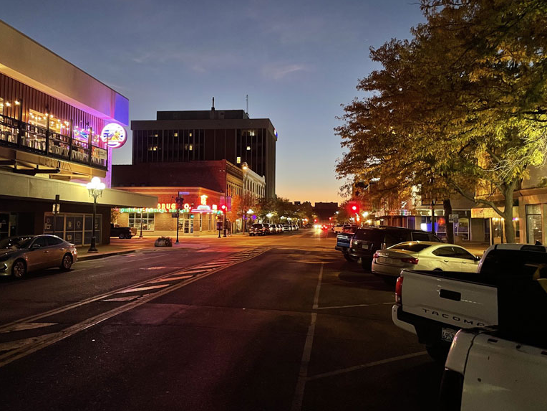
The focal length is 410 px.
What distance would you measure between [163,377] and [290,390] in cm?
156

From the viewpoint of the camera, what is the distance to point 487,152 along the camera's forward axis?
18.9 meters

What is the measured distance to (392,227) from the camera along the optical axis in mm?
17309

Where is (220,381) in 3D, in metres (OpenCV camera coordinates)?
(-0.64, 2.12, 4.92)

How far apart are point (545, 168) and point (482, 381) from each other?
87.0 ft

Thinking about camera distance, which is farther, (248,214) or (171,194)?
(248,214)

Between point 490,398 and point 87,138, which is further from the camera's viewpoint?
point 87,138

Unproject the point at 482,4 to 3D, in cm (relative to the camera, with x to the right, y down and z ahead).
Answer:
(504, -484, 985)

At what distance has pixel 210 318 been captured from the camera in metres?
8.05

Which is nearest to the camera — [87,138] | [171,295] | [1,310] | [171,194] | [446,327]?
[446,327]

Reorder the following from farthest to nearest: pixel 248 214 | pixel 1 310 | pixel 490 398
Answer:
pixel 248 214, pixel 1 310, pixel 490 398

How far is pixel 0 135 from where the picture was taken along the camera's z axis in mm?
19291

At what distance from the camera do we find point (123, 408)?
13.6ft

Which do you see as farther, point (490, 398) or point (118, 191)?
point (118, 191)

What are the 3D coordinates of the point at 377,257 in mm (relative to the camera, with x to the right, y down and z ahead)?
(3405, 1709, 13381)

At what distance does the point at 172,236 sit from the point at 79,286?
41.9 meters

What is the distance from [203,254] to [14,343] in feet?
62.6

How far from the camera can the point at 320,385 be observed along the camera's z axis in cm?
492

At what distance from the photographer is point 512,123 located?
435 inches

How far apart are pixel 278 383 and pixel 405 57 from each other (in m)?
14.6

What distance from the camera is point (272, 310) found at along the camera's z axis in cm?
904

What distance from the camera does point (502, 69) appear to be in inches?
439

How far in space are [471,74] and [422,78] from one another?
2585mm
